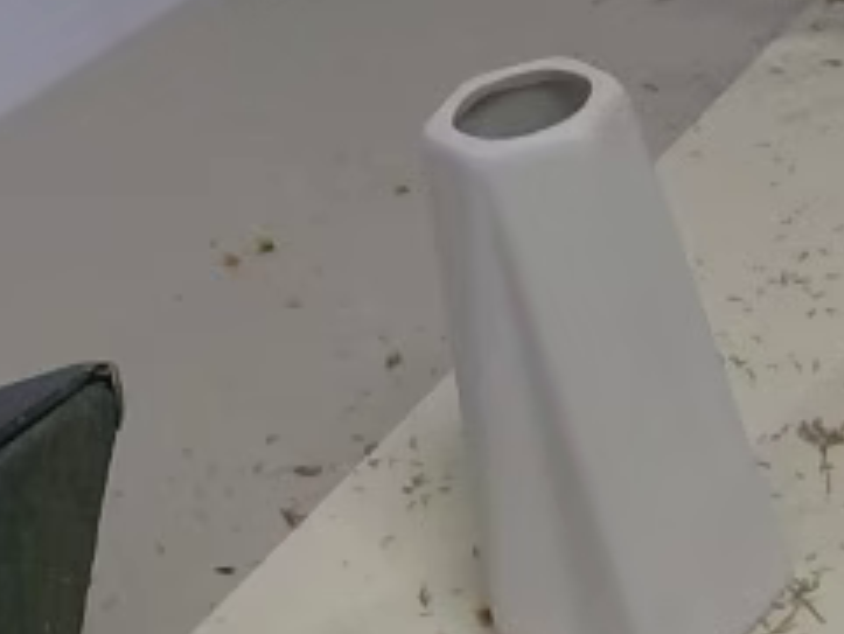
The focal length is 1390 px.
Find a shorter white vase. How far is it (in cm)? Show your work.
Position in the image: (632, 544)
Edges: (465, 402), (713, 340)
Size in pixels = sqrt((713 - 465)**2 + (402 - 340)**2) = 256 px
True size ~ 5.5 cm
Depth = focal length * true size / size in pixels = 1390 * 5.5 / 256 = 29.9 cm
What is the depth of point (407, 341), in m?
0.471
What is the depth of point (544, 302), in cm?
27.6
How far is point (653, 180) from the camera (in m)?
0.283
